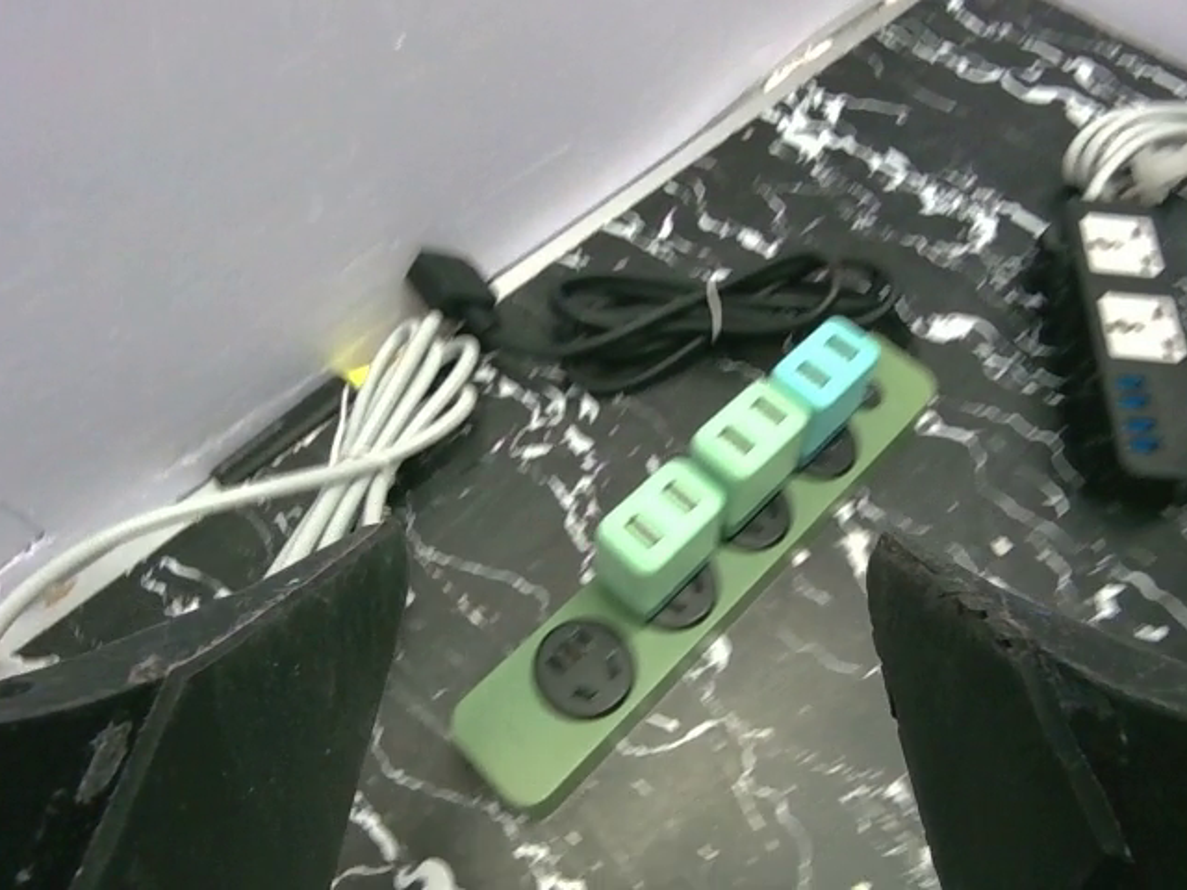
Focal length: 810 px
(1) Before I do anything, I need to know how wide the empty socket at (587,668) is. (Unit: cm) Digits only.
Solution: 3.5
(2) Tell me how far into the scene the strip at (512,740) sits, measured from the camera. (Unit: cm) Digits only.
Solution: 27.0
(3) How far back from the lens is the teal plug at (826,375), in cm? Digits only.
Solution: 29.7
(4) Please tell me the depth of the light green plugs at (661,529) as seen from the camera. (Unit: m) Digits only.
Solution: 0.260
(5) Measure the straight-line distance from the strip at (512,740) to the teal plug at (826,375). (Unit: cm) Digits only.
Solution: 17.0
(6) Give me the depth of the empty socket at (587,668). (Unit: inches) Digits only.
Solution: 11.1
